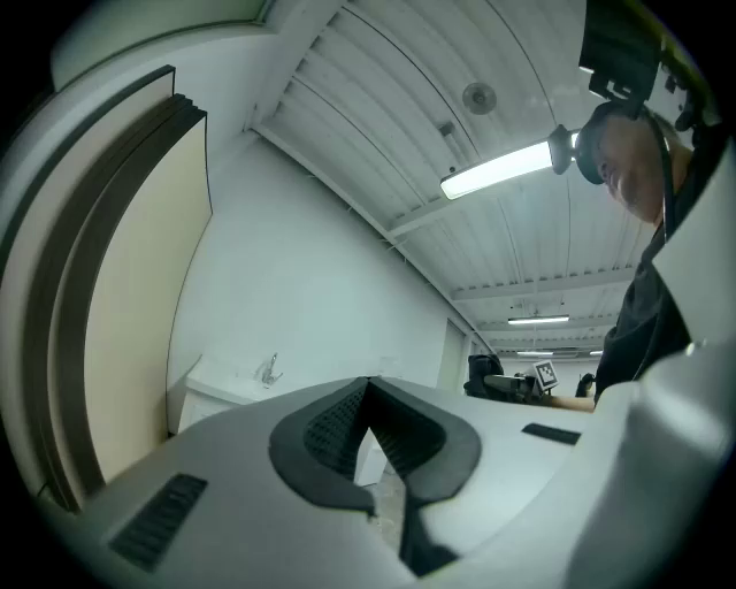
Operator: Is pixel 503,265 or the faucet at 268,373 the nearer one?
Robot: faucet at 268,373
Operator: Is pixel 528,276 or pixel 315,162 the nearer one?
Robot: pixel 315,162
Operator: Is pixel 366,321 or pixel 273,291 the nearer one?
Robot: pixel 273,291
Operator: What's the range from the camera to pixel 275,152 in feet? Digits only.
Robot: 4.8
